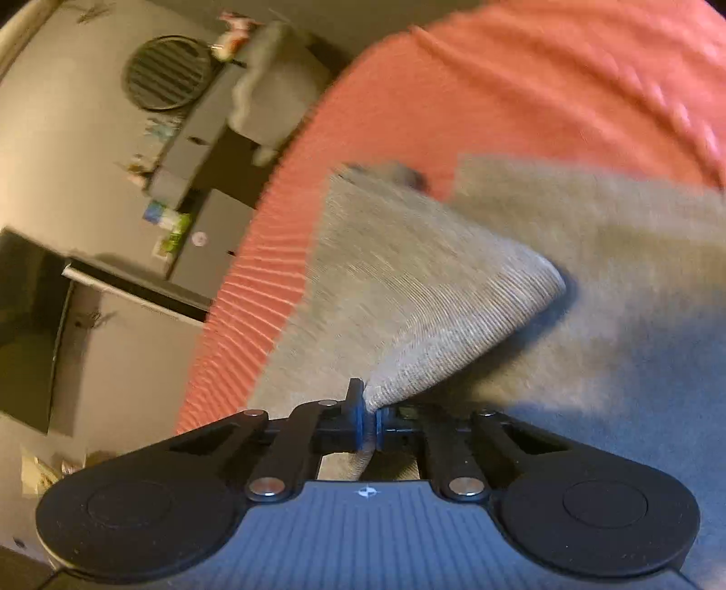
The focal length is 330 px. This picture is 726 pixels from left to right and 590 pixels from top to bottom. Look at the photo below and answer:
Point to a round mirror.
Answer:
[168,73]

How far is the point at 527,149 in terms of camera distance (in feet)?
0.524

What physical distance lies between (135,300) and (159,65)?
1259 mm

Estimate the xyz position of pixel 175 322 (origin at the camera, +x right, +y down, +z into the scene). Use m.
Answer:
(-1.039, 0.116, 1.614)

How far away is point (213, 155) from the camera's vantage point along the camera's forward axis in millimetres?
1258

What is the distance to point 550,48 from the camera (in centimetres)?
14.9

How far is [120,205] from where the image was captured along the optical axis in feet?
4.291

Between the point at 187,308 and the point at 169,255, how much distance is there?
280 millimetres

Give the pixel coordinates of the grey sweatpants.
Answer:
[408, 291]

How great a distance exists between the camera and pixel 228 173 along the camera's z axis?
4.338ft

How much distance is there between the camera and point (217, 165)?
4.208ft

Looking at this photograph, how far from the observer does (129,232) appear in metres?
1.371

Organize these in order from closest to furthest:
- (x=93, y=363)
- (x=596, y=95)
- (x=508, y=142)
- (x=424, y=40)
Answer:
(x=596, y=95), (x=508, y=142), (x=424, y=40), (x=93, y=363)

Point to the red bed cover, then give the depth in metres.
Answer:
(544, 91), 0.154 metres

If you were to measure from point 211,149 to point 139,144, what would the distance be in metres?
0.516

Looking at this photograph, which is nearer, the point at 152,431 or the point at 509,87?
the point at 509,87

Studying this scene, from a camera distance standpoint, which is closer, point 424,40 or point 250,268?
point 424,40

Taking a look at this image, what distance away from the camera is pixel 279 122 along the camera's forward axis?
45.28 inches

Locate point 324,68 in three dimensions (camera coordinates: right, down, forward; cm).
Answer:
(-17.5, -102.0, 119.1)

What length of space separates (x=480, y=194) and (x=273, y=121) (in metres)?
1.240
